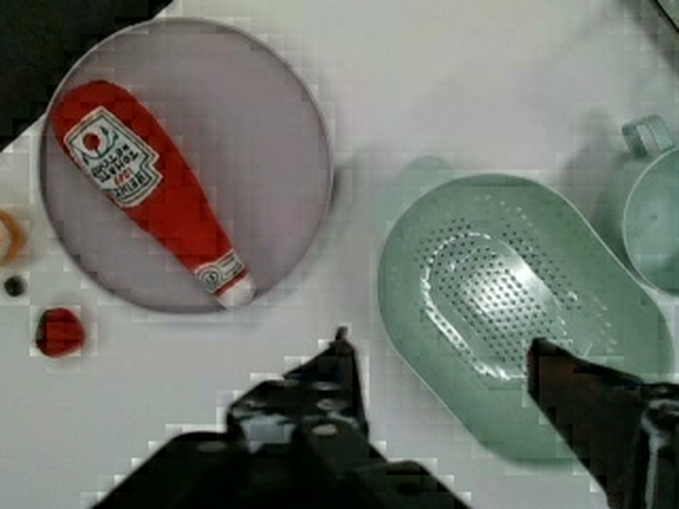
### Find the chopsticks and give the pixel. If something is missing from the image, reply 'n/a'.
n/a

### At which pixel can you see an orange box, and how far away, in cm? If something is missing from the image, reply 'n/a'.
n/a

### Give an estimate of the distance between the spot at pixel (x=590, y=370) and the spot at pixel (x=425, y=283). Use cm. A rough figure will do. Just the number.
39

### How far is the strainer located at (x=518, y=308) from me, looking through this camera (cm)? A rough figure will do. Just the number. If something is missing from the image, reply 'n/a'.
55

